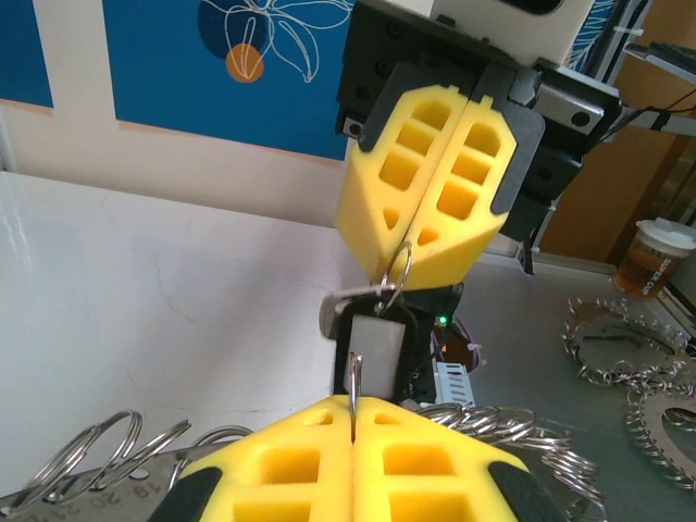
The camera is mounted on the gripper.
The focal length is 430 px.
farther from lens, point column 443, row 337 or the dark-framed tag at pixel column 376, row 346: point column 443, row 337
